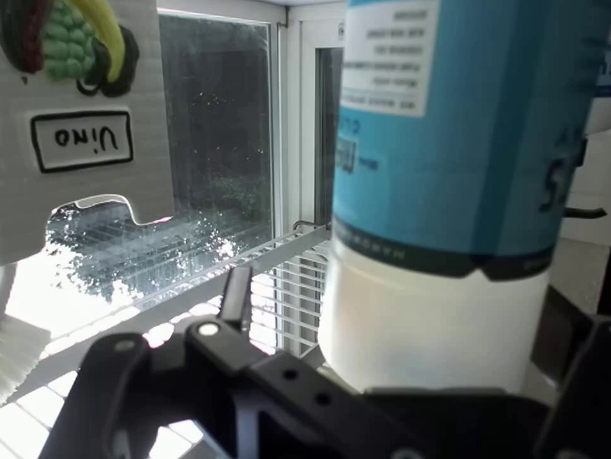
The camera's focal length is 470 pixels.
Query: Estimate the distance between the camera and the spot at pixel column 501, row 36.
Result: about 8.9 cm
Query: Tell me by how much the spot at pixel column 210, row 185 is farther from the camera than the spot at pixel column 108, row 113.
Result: about 40.6 cm
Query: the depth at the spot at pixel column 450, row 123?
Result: about 9.7 cm
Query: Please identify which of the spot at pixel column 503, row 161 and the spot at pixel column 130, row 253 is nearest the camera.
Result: the spot at pixel column 503, row 161
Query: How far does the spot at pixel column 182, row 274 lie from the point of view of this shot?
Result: about 66.5 cm
